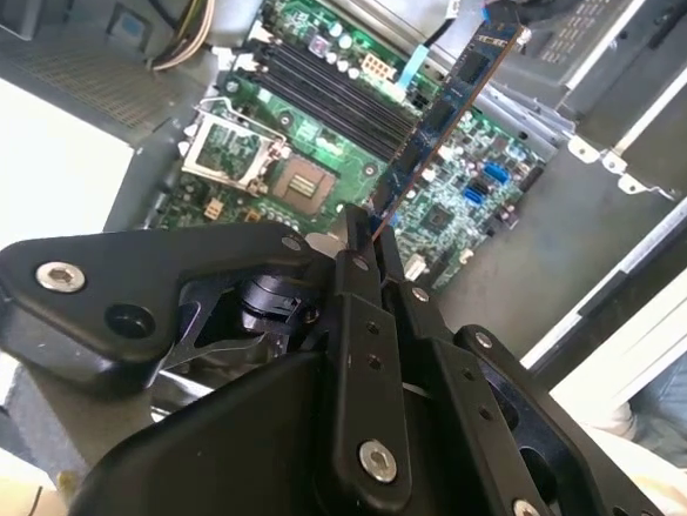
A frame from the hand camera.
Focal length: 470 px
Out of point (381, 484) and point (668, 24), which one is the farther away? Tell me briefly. Seen from the camera, of point (381, 484) and point (668, 24) the further one is point (668, 24).
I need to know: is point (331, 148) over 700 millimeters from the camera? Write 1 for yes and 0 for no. 0
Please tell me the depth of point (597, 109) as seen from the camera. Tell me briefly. The estimated depth of point (597, 109) from the camera is 348 millimeters.
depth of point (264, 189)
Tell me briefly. The range from the camera to point (264, 189) is 367 millimeters.
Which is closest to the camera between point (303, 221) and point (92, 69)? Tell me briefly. Of point (92, 69) and point (303, 221), the one nearer the lens is point (92, 69).
